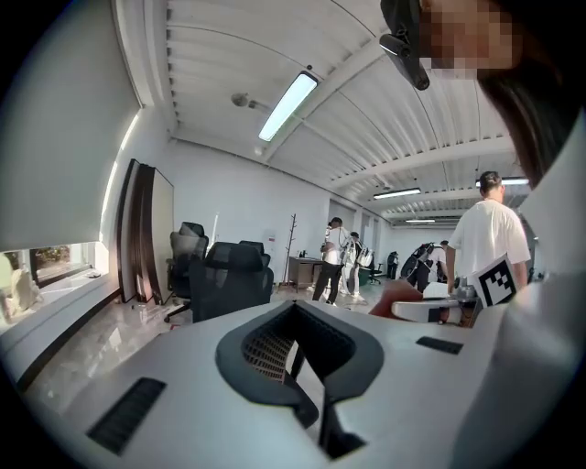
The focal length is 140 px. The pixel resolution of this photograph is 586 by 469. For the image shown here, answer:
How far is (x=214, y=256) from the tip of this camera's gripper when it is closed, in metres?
0.808

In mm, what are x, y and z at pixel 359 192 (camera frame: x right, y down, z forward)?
(2030, -1243, 3939)

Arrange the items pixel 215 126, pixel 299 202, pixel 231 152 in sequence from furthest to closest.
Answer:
1. pixel 299 202
2. pixel 231 152
3. pixel 215 126

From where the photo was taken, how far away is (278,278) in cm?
303.4

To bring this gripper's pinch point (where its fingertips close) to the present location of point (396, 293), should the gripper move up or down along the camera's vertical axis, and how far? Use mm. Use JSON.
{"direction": "down", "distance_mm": 42}

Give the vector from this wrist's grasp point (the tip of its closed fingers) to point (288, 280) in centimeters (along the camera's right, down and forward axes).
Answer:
(-11.5, 107.1, 304.1)

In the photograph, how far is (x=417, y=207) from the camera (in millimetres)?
3777

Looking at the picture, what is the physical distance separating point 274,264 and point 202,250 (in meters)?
1.596

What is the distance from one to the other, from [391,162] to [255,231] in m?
3.060

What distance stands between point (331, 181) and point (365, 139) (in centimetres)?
173.3

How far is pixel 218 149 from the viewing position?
241.9cm

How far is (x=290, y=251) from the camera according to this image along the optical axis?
3208 millimetres

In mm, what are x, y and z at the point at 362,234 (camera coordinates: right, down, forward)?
(2456, 35, 4650)

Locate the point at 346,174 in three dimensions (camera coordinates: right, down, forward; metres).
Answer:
(1.288, -1.423, 3.089)

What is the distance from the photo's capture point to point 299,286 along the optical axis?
9.640ft

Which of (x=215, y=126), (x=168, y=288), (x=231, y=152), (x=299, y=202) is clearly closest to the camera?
(x=168, y=288)

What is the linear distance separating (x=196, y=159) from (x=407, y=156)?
3.979 m

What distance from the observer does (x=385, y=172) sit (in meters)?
2.333

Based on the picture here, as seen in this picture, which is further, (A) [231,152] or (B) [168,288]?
(A) [231,152]

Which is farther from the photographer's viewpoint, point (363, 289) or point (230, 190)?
point (363, 289)

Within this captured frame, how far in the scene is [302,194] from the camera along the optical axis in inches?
134.16

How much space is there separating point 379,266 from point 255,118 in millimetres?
5670

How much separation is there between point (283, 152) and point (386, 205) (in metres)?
3.881

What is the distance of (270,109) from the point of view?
1.583m

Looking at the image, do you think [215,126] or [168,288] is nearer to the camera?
[168,288]

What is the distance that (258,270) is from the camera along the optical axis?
826mm

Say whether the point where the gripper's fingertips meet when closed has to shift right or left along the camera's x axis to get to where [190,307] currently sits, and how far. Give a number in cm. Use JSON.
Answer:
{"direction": "left", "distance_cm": 124.3}
